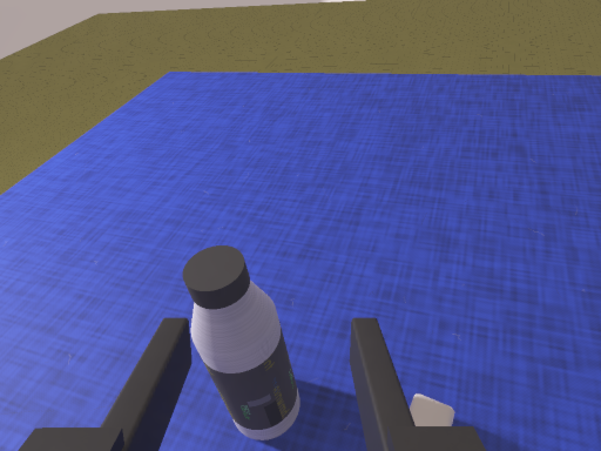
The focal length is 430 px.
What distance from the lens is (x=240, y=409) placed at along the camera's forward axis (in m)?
0.25

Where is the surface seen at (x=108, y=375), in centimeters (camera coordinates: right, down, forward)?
(-14.7, 11.4, 32.6)

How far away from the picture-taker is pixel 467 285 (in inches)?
13.59

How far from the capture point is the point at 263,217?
44.6 centimetres

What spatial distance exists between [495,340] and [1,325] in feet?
1.35

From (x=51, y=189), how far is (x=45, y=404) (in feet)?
1.05

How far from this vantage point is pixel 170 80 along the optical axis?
78.9 centimetres

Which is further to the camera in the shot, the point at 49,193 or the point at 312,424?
the point at 49,193

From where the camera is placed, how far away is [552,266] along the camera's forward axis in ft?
1.15

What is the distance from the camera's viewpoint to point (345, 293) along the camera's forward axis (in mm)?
356

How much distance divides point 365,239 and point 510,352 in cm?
15.5

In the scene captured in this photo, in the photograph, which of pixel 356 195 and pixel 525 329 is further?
pixel 356 195

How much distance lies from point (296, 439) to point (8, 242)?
39.6 cm

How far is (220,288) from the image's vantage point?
19.2 cm

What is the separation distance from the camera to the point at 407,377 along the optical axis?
0.29 metres

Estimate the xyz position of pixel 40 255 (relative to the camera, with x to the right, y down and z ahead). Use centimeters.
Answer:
(-27.3, 3.1, 44.8)

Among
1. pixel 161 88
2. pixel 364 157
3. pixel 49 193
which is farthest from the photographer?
pixel 161 88
